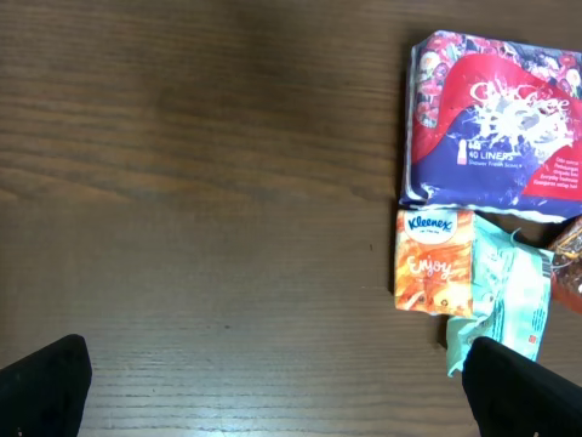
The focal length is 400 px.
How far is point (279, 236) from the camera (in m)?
0.30
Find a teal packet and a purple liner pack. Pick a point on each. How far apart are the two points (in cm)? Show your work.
Teal packet: pixel (512, 266), depth ≈ 28.6 cm
Purple liner pack: pixel (496, 126), depth ≈ 26.4 cm
Gap across the image ≈ 10.0 cm
Depth gap = 28.6 - 26.4 = 2.2 cm
Total distance = sqrt(gap across the image^2 + depth gap^2) = sqrt(10.0^2 + 2.2^2) = 10.2 cm
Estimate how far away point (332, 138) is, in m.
0.31
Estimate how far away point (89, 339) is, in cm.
27.1
